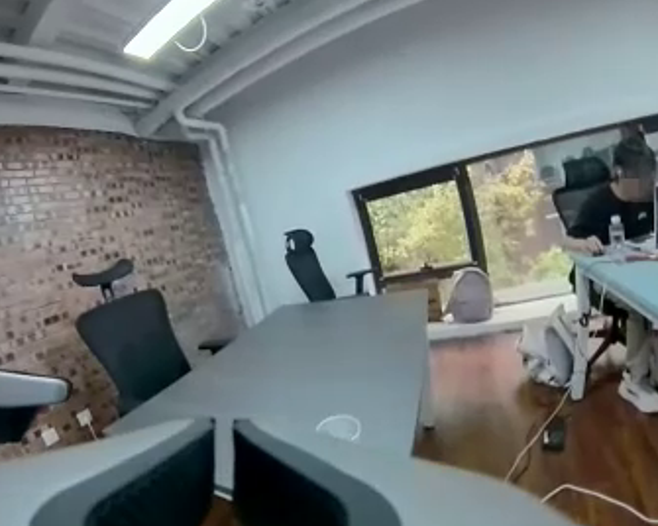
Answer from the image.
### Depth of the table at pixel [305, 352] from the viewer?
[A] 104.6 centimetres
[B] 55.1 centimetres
[A] 104.6 centimetres

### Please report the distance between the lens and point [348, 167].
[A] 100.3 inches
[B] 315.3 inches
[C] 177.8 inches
[A] 100.3 inches

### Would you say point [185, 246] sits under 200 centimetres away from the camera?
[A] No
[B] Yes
[A] No

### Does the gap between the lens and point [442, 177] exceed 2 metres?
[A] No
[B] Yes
[B] Yes

